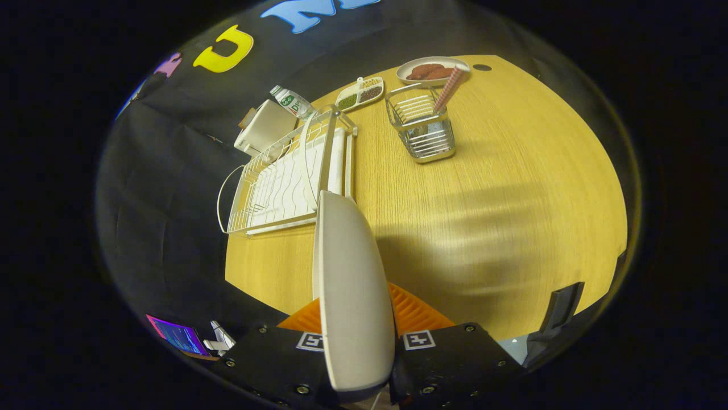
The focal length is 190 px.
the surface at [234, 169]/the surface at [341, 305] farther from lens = surface at [234, 169]
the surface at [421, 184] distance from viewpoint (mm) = 277
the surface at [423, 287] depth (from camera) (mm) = 220
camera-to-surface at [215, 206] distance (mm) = 798
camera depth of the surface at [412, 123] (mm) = 206
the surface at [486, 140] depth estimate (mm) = 235
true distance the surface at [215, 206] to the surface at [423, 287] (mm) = 1129
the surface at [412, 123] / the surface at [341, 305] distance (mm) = 231
